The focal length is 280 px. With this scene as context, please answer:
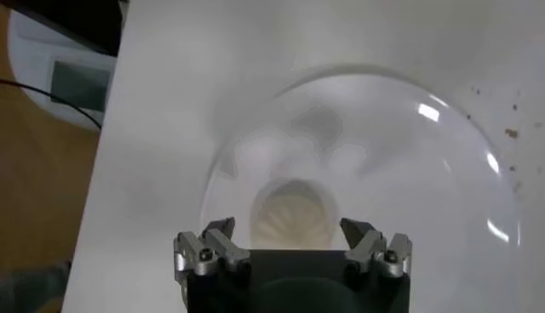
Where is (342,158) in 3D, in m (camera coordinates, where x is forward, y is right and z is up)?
(0.297, 0.071, 0.001)

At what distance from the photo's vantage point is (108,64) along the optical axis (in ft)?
2.632

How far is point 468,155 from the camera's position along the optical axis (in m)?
0.291

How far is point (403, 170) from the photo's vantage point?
0.979ft

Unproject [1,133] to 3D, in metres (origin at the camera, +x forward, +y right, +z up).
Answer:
(1.066, -1.042, 0.098)

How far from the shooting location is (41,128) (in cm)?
106.9

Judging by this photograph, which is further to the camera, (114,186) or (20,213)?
(20,213)

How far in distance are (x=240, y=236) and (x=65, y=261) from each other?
3.567 feet

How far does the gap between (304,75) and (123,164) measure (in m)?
0.217

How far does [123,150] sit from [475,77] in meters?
0.398

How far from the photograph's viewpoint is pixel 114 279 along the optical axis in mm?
288

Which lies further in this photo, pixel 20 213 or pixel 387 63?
pixel 20 213

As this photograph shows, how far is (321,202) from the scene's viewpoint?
11.63 inches

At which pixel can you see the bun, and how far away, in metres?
[291, 217], 0.291 metres

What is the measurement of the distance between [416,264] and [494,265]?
8.1 cm

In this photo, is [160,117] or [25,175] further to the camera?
[25,175]

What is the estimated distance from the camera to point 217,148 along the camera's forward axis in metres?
0.302

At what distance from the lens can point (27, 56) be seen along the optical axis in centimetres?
80.0
